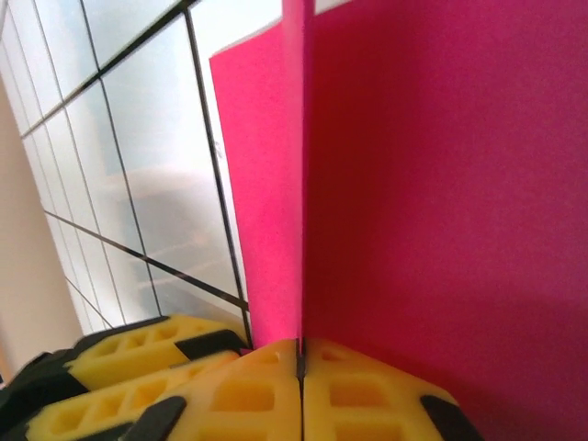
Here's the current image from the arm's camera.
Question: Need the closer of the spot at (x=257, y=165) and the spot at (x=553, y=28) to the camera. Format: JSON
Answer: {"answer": "spot at (x=553, y=28)"}

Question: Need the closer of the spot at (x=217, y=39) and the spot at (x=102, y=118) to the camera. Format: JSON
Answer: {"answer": "spot at (x=217, y=39)"}

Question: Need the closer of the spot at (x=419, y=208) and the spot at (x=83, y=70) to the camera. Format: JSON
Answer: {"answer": "spot at (x=419, y=208)"}

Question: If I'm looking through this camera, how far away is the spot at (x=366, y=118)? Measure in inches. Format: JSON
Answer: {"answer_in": 2.8}

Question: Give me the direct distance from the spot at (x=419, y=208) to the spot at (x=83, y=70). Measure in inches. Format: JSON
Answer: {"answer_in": 8.3}

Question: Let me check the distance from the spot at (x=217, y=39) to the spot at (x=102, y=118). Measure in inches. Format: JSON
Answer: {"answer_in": 5.0}

